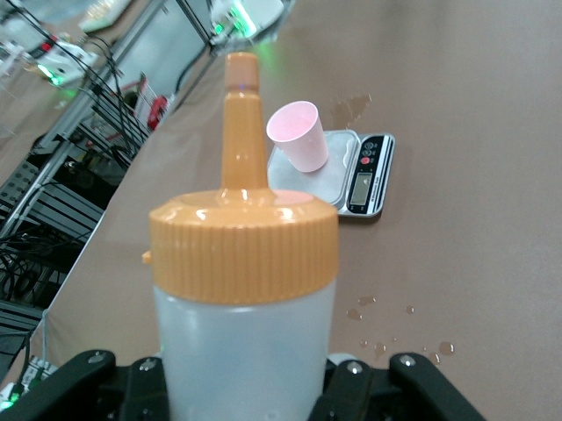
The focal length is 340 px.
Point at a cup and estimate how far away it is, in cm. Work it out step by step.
Pixel: (299, 136)
Edges: (280, 108), (326, 162)
Apparent size = sqrt((326 - 280)^2 + (162 - 108)^2) = 71 px
Actual size: about 10.4 cm
Depth = focal length * actual size / apparent size = 340 * 10.4 / 71 = 49.8 cm
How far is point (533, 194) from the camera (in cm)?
40.6
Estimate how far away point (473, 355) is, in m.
0.35
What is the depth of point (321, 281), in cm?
9.6
